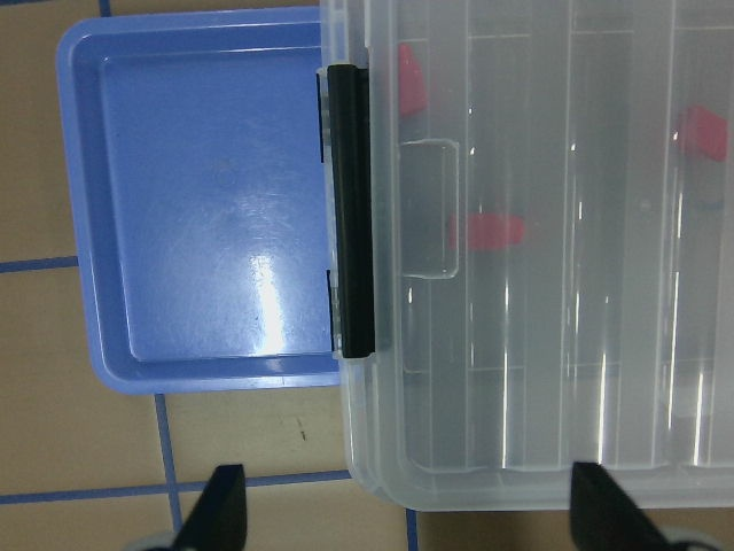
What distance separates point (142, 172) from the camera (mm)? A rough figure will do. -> 491 mm
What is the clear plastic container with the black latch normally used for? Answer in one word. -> Storage
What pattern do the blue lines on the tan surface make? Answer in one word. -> Grid
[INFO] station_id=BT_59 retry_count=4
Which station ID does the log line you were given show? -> The station ID in the log line is BT_59.
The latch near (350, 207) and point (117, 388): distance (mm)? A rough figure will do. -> 317 mm
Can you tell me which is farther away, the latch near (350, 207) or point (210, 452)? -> point (210, 452)
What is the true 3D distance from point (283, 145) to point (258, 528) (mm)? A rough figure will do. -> 384 mm
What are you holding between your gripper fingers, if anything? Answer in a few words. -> Nothing that can be seen
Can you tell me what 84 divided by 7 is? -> It is 12
